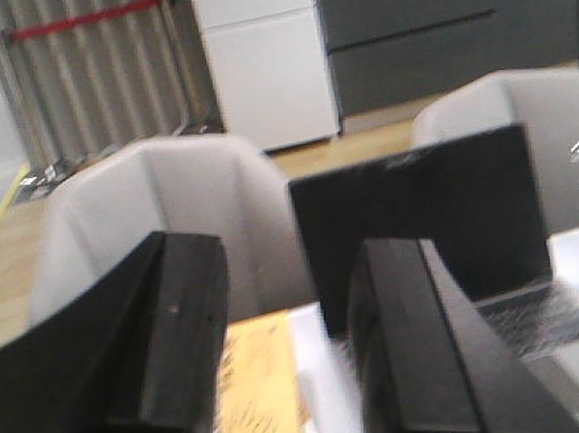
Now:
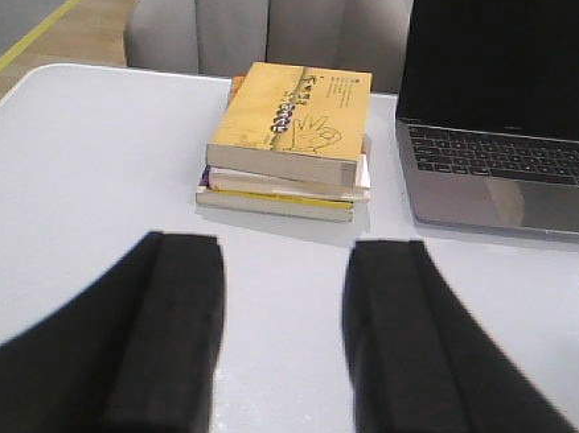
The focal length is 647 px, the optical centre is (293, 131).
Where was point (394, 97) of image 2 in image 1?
[317, 306]
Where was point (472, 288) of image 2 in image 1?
out of view
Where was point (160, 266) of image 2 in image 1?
on the gripper
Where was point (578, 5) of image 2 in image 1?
[448, 176]
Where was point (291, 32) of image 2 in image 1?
hidden
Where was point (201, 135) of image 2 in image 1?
out of view
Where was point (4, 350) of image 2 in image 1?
on the gripper
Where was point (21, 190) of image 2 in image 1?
out of view
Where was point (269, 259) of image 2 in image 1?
out of view
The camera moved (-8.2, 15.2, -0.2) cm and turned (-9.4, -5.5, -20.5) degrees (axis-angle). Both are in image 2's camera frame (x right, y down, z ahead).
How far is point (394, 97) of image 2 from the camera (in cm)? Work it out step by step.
Same point in image 1: (317, 306)
Lens distortion: small
With the camera's turn undone = (317, 306) rotated by (9.4, 5.5, 20.5) degrees = (334, 207)
Parallax in y = 207 - 97 = 110 px
Pixels from centre = 207 - 131 = 76 px
Depth = (focal length * move down - pixels from centre * move ahead) / parallax = (647 * 15.2 - 76 * (-0.2)) / 110 = (9834.4 - (-15.2)) / 110 = 9849.6 / 110 = 89.5 cm
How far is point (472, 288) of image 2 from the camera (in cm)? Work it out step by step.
Same point in image 1: out of view, so can't triangulate
Estimated depth: about 56.2 cm
